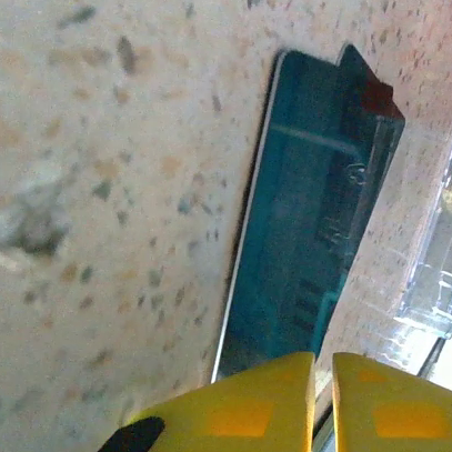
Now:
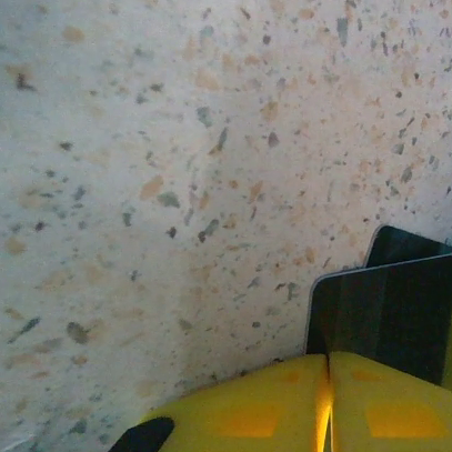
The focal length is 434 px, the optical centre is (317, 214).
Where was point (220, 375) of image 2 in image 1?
moved
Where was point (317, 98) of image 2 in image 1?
out of view
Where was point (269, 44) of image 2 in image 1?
out of view
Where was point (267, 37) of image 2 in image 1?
out of view
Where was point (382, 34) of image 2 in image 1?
out of view
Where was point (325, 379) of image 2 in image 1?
on the gripper
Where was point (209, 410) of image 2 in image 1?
on the gripper
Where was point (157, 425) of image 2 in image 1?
on the gripper
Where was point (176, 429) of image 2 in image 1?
on the gripper
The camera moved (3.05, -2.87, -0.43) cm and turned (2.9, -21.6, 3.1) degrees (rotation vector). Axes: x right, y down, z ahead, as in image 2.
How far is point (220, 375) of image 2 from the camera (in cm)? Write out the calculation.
In image 1: it moved, so can't triangulate
Estimated depth ≈ 7.6 cm
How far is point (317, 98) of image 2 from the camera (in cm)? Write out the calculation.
In image 1: out of view, so can't triangulate
Estimated depth ≈ 7.4 cm
